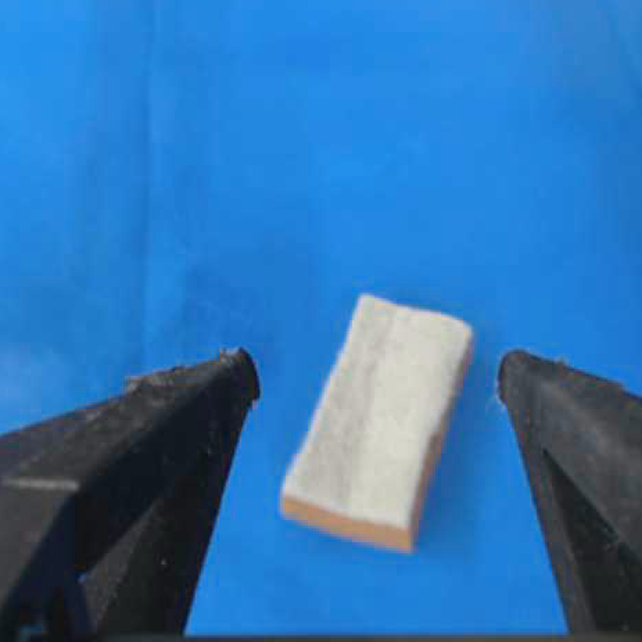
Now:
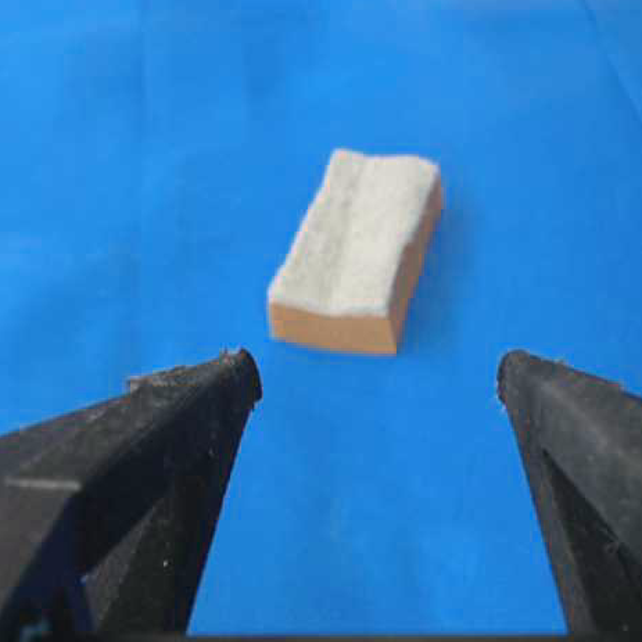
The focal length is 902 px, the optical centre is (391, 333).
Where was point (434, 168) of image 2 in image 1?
[467, 332]
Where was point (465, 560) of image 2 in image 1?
out of view
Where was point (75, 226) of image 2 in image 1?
[73, 337]
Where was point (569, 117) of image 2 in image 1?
[612, 256]
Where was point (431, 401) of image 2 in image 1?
[446, 619]
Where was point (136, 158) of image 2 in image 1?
[141, 250]
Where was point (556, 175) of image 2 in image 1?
[593, 335]
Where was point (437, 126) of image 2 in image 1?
[470, 250]
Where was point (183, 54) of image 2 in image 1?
[196, 109]
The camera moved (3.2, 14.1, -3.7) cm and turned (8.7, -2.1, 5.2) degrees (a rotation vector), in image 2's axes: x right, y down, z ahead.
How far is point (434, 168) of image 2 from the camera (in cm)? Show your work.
Same point in image 1: (467, 332)
Lens distortion: small
With the camera's turn undone = (467, 332) rotated by (-8.7, 2.1, -5.2) degrees = (507, 462)
Shift in y = 462 - 168 = 294 px
Pixels from centre = 462 - 333 = 129 px
Depth = (focal length × move down - pixels from centre × move ahead) / shift = (902 × 14.1 - 129 × (-3.7)) / 294 = (12718.2 - (-477.3)) / 294 = 13195.5 / 294 = 44.9 cm
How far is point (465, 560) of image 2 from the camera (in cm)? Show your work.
Same point in image 1: out of view, so can't triangulate
Estimated depth ≈ 33.8 cm
